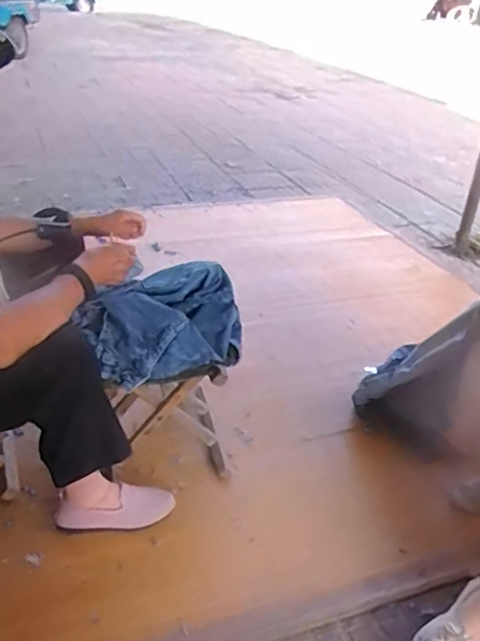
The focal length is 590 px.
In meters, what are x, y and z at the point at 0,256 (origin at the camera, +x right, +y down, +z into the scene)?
(-0.484, -0.128, 1.202)

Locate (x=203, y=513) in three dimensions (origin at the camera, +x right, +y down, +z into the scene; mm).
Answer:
(-73, 386, 1160)

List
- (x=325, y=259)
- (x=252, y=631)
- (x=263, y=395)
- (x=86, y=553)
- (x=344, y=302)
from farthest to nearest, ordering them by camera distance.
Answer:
(x=325, y=259), (x=344, y=302), (x=263, y=395), (x=86, y=553), (x=252, y=631)

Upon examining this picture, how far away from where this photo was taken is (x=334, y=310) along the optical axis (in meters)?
1.927

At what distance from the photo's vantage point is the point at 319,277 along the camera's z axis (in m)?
2.151

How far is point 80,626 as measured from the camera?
0.936 m

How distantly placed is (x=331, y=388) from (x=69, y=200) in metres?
1.679

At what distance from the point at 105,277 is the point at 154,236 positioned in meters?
1.244

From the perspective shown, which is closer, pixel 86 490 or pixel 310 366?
pixel 86 490

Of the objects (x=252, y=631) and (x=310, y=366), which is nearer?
(x=252, y=631)

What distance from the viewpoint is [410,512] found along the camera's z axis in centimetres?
117.8

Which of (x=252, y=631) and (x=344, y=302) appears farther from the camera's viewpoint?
(x=344, y=302)

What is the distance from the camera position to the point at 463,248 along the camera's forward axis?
7.493ft

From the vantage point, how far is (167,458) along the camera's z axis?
4.203ft

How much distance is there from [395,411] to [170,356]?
0.554 m

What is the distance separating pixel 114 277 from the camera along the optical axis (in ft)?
3.429

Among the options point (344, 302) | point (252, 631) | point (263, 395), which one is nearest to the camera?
point (252, 631)

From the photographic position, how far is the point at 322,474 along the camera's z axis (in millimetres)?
1264

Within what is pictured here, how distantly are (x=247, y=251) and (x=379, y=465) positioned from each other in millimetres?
1232

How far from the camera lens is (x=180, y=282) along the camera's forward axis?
3.569ft

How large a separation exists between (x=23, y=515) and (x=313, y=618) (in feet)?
1.904

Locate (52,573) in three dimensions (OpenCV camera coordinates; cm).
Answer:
(-33.1, 44.5, 102.3)

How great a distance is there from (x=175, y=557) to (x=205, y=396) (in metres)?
0.441
